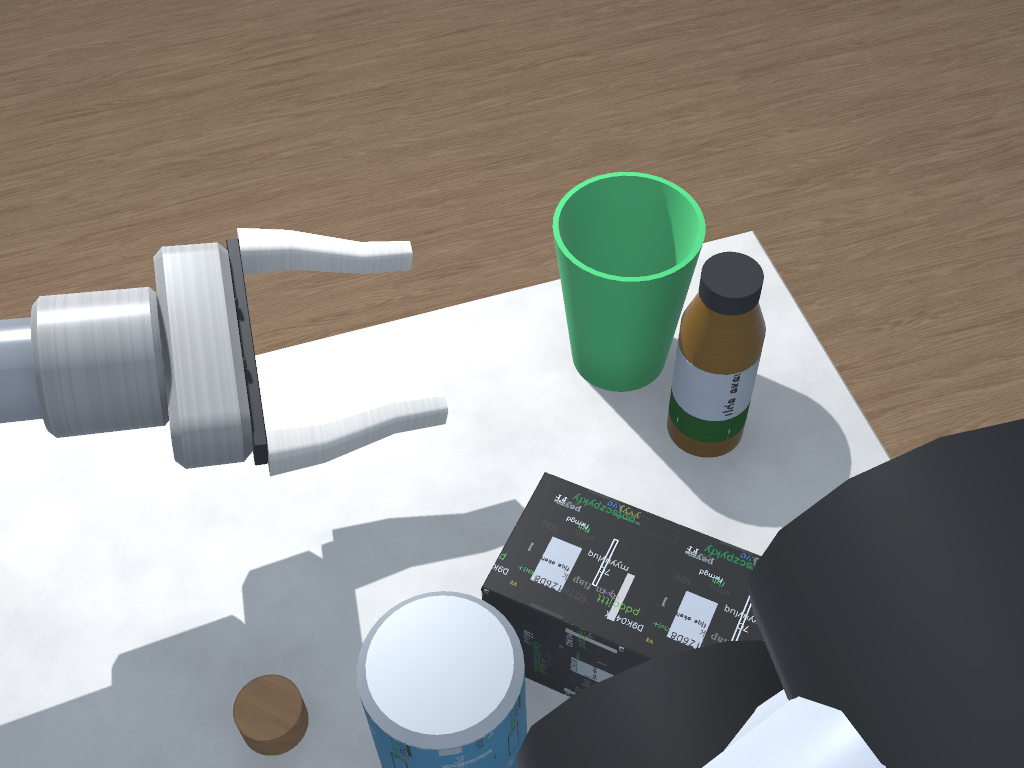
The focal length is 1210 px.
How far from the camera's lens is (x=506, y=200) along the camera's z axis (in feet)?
6.353

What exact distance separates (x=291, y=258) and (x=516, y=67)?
1624 mm

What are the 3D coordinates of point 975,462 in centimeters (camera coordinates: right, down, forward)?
(11.3, 1.9, 29.6)

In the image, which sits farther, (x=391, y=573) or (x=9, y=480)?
(x=9, y=480)

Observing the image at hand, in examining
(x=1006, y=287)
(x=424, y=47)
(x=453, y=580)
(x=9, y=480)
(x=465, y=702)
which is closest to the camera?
(x=465, y=702)

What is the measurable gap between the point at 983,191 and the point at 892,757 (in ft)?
5.957

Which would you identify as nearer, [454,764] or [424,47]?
[454,764]

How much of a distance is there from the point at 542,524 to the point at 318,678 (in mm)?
143

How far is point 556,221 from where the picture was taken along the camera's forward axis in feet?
2.076

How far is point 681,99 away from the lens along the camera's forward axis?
81.65 inches

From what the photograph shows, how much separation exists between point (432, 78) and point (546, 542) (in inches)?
66.61

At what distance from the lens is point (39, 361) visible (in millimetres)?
513

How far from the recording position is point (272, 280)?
184.4cm

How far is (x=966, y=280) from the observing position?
181.2 centimetres

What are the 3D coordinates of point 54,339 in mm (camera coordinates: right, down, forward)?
(-196, -19, 517)

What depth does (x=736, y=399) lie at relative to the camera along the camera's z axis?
2.071ft

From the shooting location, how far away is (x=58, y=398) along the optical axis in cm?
51.9
